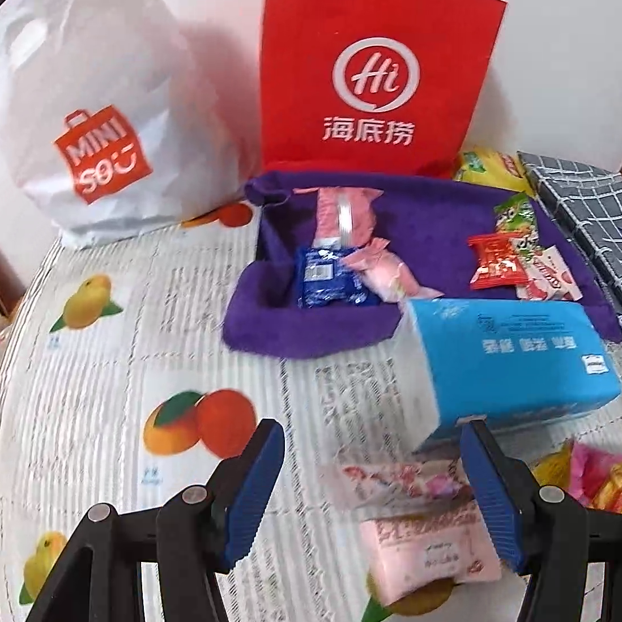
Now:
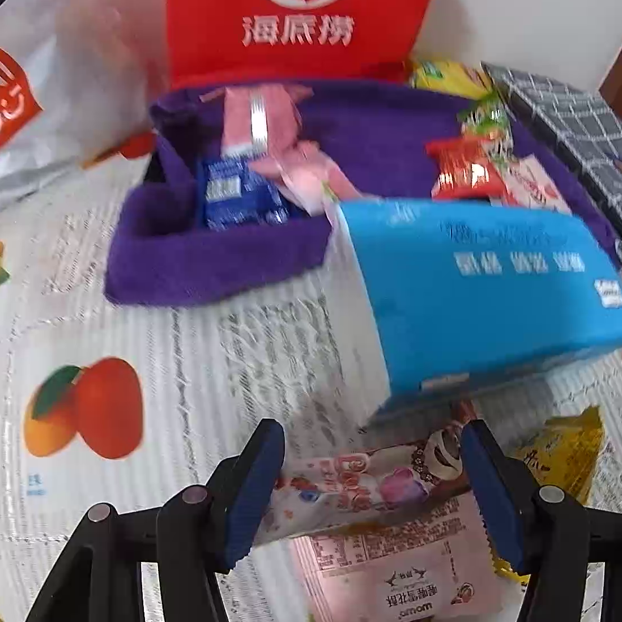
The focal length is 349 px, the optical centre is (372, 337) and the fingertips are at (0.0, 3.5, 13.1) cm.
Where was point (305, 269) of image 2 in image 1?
[379, 340]
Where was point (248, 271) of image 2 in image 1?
[340, 340]
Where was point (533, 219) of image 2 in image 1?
[542, 311]
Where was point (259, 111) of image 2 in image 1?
[345, 212]
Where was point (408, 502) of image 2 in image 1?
[444, 495]
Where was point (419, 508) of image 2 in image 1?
[451, 503]
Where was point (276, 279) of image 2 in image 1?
[359, 346]
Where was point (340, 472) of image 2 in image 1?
[402, 472]
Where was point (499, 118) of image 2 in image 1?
[527, 215]
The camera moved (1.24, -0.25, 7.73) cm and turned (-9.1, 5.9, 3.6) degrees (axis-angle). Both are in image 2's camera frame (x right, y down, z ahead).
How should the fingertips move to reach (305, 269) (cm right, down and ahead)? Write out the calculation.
In image 1: (379, 340)
Lens distortion: small
Corrected for the turn = (379, 340) rotated by (9.1, -5.9, -3.6) degrees = (341, 285)
Disparity in x = 341 − 305 = 36 px
Pixels from centre = 341 − 372 = -31 px
Depth = (focal length × move right − pixels from centre × move ahead) ÷ disparity = (349 × 1.24 − (-31) × 7.73) ÷ 36 = (432.76 − (-239.63)) ÷ 36 = 672.39 ÷ 36 = 18.7 cm
Right of the camera = (x − centre x) × depth ÷ focal length = (305 − 372) × 18.7 ÷ 349 = -3.6 cm
Down from the camera = (y − centre y) × depth ÷ focal length = (269 − 337) × 18.7 ÷ 349 = -3.6 cm
From the fingertips = (right, down, depth) − fingertips = (-3.6, -3.6, 18.7) − (0.0, 3.5, 13.1) = (-3.6, -7.1, 5.6) cm
If I closed now, would that point be between the fingertips? no
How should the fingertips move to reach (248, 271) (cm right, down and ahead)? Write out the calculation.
In image 1: (340, 340)
Lens distortion: too large to triangulate
Depth ≈ 15.8 cm
Right of the camera ≈ -6.0 cm
Down from the camera ≈ -3.2 cm
From the fingertips = (right, down, depth) − fingertips = (-6.0, -3.2, 15.8) − (0.0, 3.5, 13.1) = (-6.0, -6.7, 2.7) cm
If I closed now, would that point be between the fingertips? no
